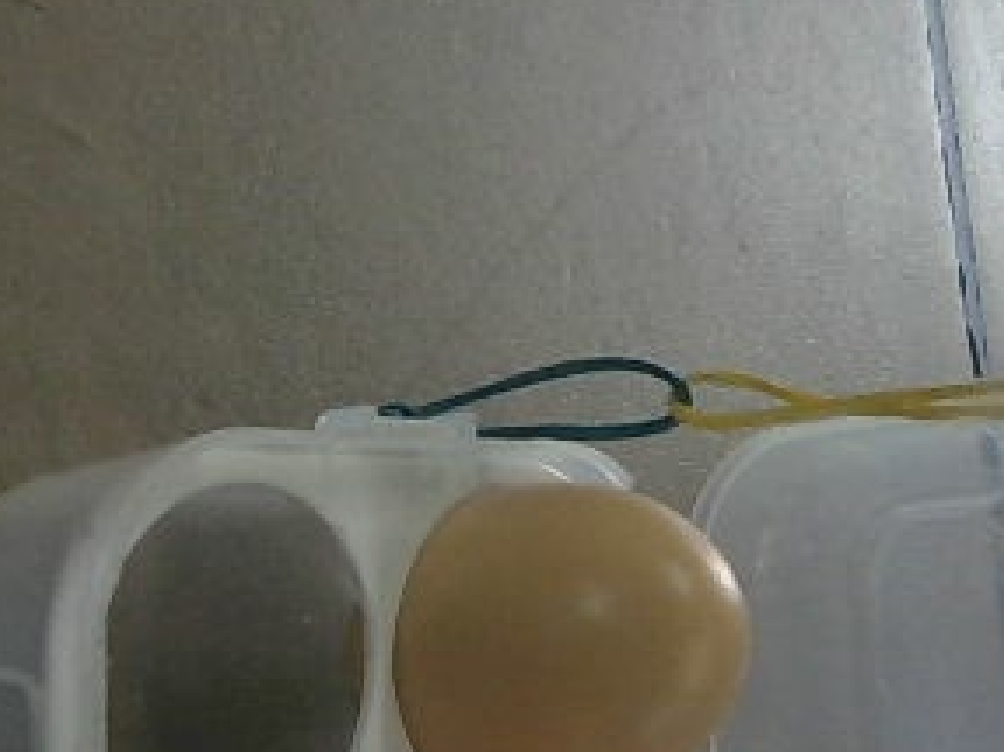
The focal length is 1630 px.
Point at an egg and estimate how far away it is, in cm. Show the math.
Position in the image: (575, 627)
Opposite edges: (397, 648), (746, 648)
Span in the image = 746 - 397 = 349 px
Real span: about 4.5 cm
Distance from the camera = focal length * real span / span in the image = 1630 * 4.5 / 349 = 21.0 cm
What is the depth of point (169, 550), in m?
0.211
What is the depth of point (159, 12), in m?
0.236
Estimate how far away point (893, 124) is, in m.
0.425
